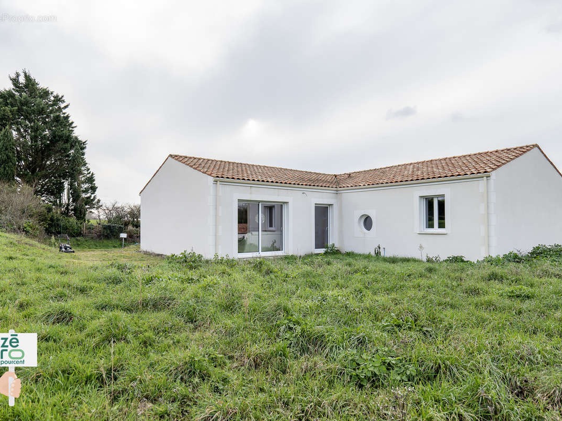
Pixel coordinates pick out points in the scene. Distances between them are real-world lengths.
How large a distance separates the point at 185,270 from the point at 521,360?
6619mm

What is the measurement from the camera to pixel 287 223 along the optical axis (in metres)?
13.1

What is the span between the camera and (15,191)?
18.0 metres

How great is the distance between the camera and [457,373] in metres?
2.99

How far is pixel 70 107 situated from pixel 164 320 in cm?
3119

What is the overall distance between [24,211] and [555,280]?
21.4m

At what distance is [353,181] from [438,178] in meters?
4.29

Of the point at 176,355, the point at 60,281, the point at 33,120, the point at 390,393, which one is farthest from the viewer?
the point at 33,120

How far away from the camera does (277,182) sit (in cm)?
1265

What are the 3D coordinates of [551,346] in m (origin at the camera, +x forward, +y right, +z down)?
(3.49, 3.10, 1.56)

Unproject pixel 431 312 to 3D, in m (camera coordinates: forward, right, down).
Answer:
(4.48, 2.22, 1.51)

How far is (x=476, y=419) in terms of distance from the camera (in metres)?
2.50

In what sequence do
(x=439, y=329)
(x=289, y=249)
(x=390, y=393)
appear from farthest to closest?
(x=289, y=249) → (x=439, y=329) → (x=390, y=393)

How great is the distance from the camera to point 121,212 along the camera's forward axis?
23.4 metres

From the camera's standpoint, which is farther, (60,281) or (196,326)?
(60,281)

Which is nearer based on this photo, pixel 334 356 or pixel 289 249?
pixel 334 356

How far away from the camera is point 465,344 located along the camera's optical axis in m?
3.49

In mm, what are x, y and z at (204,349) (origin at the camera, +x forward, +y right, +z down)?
(3435, -864, 1571)

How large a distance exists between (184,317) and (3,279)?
167 inches

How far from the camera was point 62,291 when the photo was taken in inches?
214

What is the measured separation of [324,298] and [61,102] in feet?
106

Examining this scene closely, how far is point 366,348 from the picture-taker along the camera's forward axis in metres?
3.56

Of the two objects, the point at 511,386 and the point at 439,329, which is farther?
the point at 439,329
